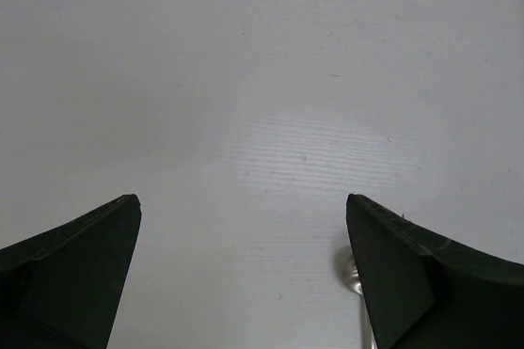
Do I correct left or right to get aligned with the silver spoon at pixel column 349, row 274? -> Right.
Distance the end effector must still advance to draw even with the silver spoon at pixel column 349, row 274? -> 1.9in.
